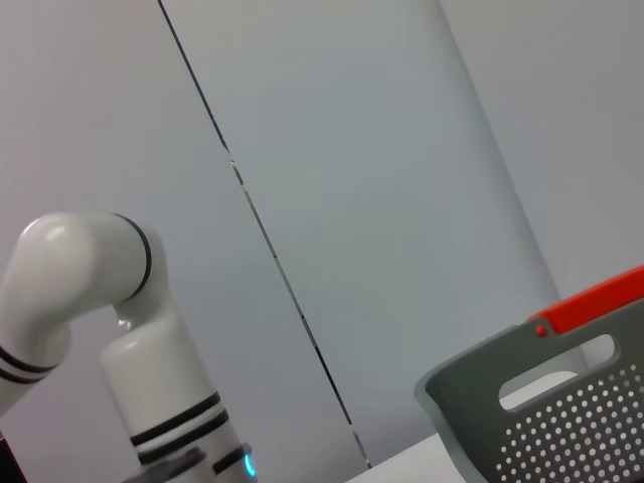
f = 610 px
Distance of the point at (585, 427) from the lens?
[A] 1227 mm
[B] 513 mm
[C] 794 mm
B
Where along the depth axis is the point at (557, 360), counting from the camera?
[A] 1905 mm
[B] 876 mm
B
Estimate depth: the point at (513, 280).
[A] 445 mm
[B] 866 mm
B
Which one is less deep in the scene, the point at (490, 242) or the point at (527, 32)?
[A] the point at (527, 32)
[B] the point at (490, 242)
A
